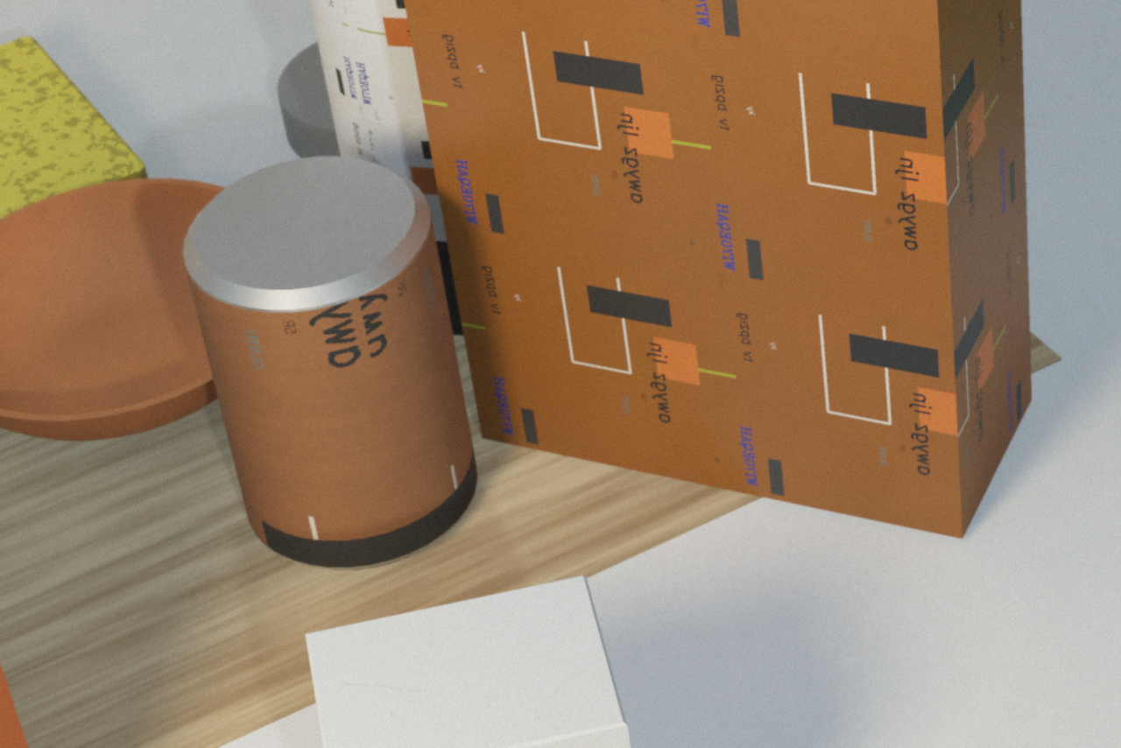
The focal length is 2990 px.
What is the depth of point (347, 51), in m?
0.952
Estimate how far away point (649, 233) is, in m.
0.878
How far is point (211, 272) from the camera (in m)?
0.868
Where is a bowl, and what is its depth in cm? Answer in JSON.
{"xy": [102, 312], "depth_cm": 103.8}
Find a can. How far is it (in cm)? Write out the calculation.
Position in the image: (334, 361)
Opposite edges: (288, 161), (387, 564)
Size in the image = √((387 − 288)² + (564 − 161)²) = 415 px
Physical size ≈ 12.7 cm
Distance = focal length × physical size / size in the image = 2990 × 12.7 / 415 = 91.5 cm
